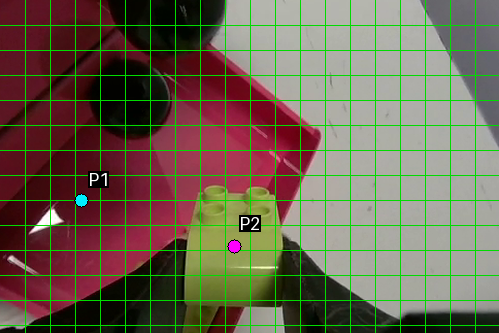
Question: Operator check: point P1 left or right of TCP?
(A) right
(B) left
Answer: B

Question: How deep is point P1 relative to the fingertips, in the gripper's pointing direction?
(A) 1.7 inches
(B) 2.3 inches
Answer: B

